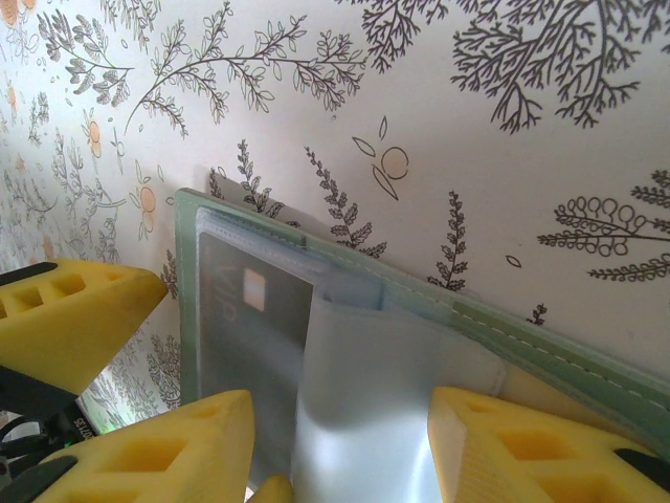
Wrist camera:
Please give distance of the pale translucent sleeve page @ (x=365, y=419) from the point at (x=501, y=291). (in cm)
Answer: Approx. 4.3 cm.
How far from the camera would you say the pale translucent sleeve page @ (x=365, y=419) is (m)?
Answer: Approx. 0.096 m.
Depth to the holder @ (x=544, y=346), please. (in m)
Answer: Approx. 0.077 m.
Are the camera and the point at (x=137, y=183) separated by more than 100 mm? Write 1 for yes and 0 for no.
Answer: 1
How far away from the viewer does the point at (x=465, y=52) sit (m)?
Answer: Approx. 0.079 m.
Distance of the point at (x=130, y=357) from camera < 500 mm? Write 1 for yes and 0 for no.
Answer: 1
